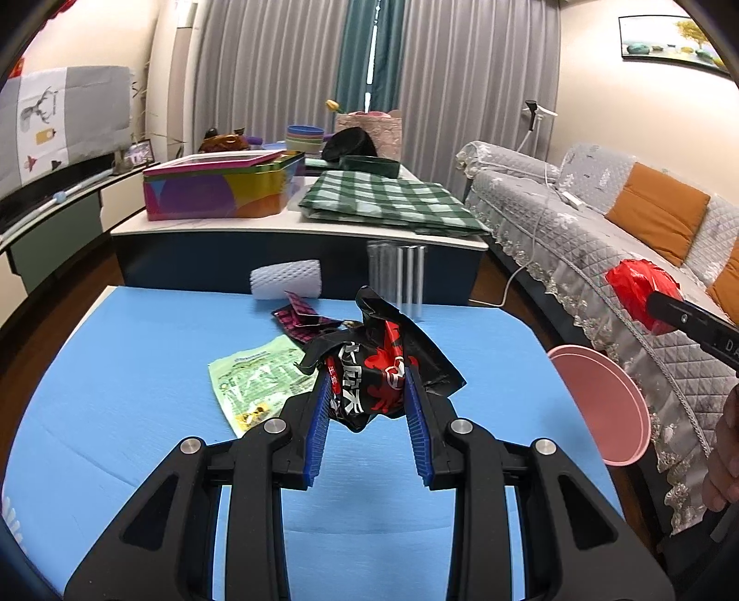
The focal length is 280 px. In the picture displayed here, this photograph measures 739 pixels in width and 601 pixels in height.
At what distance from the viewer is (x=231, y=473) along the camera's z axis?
0.062 m

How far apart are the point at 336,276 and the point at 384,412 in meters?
0.275

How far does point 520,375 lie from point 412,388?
0.888 ft

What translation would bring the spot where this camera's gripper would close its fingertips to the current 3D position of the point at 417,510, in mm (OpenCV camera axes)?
(37, 127, 44)

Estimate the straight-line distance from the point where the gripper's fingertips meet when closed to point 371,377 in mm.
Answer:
20

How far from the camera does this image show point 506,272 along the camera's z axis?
1.205 meters

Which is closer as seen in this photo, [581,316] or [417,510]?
[417,510]

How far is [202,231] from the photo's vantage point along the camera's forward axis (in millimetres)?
327

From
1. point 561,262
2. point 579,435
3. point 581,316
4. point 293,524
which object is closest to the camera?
point 293,524

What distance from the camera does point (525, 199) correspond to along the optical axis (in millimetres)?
1004

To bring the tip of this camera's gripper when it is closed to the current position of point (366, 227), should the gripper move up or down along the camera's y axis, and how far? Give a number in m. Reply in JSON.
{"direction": "up", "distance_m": 0.130}

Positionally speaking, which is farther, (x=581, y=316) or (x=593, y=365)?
(x=581, y=316)

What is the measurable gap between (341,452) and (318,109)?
2.146m

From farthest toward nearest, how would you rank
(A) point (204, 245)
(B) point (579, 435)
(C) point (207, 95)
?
1. (C) point (207, 95)
2. (A) point (204, 245)
3. (B) point (579, 435)

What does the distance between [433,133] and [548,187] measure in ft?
3.133

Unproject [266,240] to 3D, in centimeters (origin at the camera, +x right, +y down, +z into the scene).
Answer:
(-13.2, -7.7, 34.0)

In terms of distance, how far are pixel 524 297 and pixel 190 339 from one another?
46.14 inches

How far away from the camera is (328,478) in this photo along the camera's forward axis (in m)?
0.193

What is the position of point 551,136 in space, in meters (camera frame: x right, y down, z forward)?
(1.530, -1.389, 1.729)

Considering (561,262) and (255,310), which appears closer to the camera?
(255,310)

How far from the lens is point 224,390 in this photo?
0.229 m

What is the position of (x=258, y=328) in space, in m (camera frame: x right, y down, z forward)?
(-0.136, 0.033, 0.327)

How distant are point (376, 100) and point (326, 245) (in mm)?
1925

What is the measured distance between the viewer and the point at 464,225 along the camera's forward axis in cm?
36.0

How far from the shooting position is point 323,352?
4.52 inches

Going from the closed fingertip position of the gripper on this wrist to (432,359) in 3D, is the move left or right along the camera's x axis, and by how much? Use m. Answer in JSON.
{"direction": "right", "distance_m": 0.030}

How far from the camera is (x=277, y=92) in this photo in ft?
5.216
